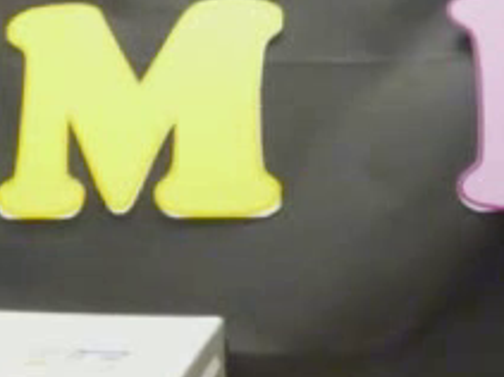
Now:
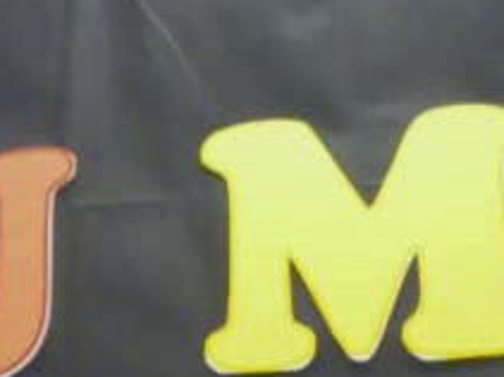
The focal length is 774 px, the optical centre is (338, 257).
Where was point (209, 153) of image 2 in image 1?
[13, 31]
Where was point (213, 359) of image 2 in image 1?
[1, 206]
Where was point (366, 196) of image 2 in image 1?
[138, 73]
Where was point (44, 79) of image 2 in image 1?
out of view
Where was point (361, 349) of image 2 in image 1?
[120, 204]
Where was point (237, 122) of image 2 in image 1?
[39, 5]
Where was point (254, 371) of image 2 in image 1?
[32, 217]
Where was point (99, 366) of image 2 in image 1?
out of view
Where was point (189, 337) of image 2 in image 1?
out of view
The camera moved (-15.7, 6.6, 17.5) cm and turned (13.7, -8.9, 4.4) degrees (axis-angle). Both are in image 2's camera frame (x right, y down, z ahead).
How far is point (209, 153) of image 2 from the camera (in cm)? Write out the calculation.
In image 1: (13, 31)
Lens distortion: too large to triangulate
Estimated depth ≈ 94.4 cm
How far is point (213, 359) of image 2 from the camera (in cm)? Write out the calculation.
In image 1: (1, 206)
Lens distortion: too large to triangulate
Estimated depth ≈ 90.4 cm
